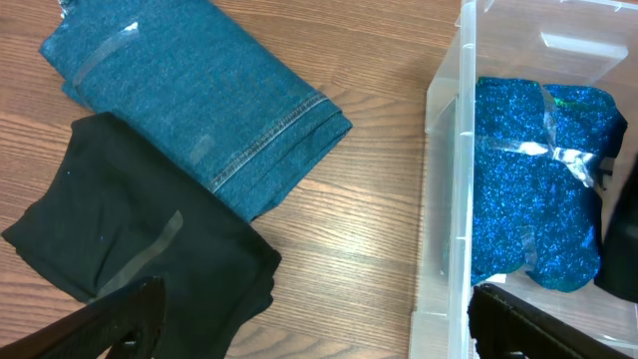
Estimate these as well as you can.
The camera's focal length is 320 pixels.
Give me the depth of the point at <376, 85>.
A. 40.6 cm
B. 24.4 cm
Answer: A
how far the point at <376, 85> from the point at <533, 200>
A. 45.4 cm
B. 10.4 cm
C. 5.0 cm
D. 21.7 cm
Answer: D
Is the camera more than 20 cm away from the point at <533, 200>?
A. No
B. Yes
Answer: B
What's the range from the camera to the point at <373, 60>?
A. 28.3 cm
B. 41.5 cm
C. 60.9 cm
Answer: B
How far is the point at <28, 179> from me, looking through this camera?
A. 67.1 cm
B. 34.9 cm
Answer: B
